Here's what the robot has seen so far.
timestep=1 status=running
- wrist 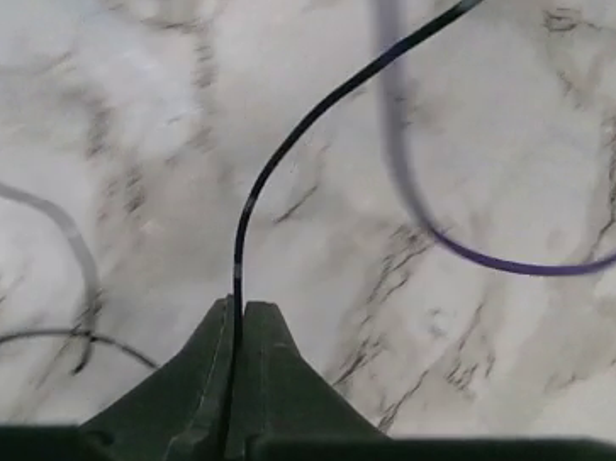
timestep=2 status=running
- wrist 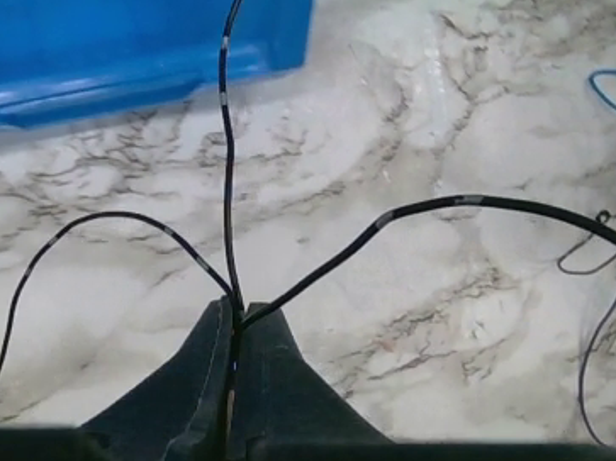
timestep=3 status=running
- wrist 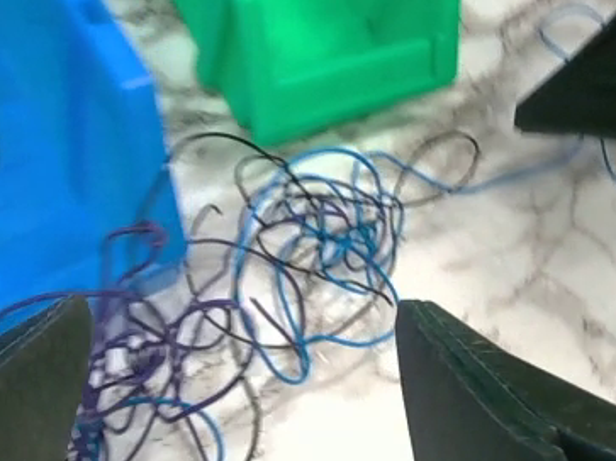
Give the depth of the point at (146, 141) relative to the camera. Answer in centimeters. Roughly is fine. 20
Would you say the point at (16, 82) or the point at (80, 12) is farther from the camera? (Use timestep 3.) point at (16, 82)
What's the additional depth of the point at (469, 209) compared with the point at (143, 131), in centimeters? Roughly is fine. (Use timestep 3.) 15
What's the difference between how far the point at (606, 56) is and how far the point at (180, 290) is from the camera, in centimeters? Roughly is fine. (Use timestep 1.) 4
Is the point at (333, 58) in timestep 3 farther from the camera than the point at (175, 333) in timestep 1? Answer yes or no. yes
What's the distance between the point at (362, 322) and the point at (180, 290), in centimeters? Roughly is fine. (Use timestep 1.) 6
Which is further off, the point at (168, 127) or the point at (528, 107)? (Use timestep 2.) point at (528, 107)
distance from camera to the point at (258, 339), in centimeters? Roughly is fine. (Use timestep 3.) 29
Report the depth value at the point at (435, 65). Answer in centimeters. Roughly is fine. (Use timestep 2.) 33
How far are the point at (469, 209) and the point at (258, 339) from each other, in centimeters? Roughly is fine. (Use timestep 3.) 14
